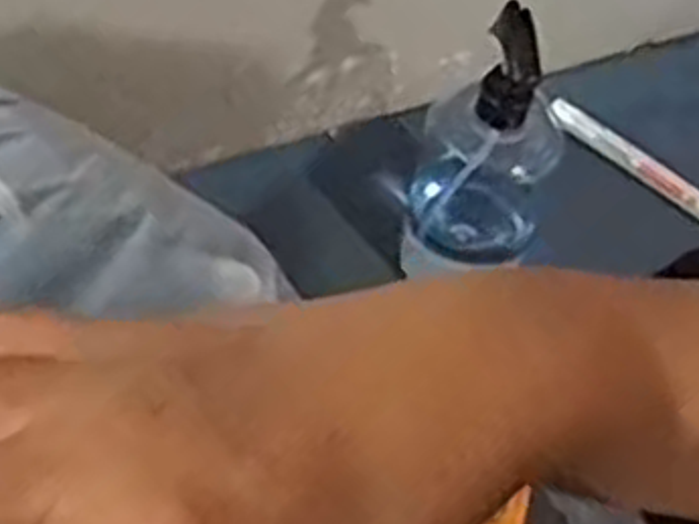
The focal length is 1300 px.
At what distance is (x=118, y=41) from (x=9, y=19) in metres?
0.063

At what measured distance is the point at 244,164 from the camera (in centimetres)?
80.1

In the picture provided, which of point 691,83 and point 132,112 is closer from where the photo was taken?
point 132,112

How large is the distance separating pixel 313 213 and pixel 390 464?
553 millimetres

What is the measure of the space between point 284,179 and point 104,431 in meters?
0.572

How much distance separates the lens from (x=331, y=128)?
0.819 metres

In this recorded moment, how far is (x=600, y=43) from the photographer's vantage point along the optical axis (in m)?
0.867

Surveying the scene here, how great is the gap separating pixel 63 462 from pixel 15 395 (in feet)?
0.083

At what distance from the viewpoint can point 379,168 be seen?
0.810m

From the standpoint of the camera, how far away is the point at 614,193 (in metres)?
0.824

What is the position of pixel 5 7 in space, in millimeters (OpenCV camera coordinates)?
(-167, -124, 638)

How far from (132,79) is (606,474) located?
1.588 ft

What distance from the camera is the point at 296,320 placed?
256 millimetres

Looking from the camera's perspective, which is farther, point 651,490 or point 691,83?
point 691,83

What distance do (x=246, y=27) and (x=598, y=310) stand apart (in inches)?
18.82

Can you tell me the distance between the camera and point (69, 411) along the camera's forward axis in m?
0.237

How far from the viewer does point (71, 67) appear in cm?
68.2

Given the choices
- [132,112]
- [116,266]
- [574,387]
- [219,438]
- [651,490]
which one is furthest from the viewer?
[132,112]

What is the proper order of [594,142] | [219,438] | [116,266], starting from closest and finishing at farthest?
[219,438], [116,266], [594,142]

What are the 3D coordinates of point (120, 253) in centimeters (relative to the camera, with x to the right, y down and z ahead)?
(-6.0, -0.2, 33.9)

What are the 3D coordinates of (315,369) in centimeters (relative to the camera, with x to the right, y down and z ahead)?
(-0.6, 2.0, 24.1)

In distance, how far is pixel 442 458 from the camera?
0.240m

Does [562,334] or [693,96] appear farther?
[693,96]
